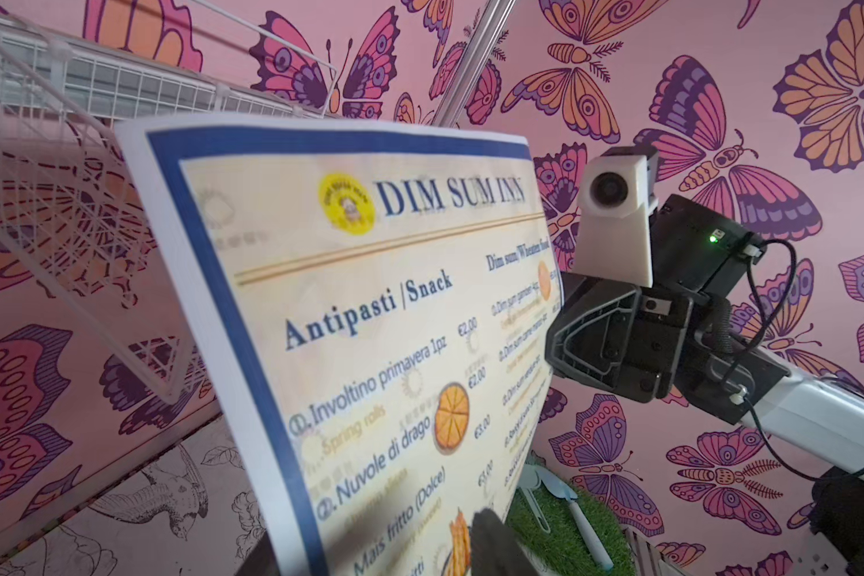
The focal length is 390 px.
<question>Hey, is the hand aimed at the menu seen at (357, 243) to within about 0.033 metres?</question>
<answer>nope</answer>
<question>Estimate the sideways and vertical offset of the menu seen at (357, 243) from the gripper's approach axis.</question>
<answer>1 centimetre to the left; 6 centimetres up.</answer>
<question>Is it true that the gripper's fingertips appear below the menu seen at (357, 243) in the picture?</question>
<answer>Yep.</answer>
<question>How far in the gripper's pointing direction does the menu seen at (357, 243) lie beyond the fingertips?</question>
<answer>Roughly 2 centimetres.</answer>
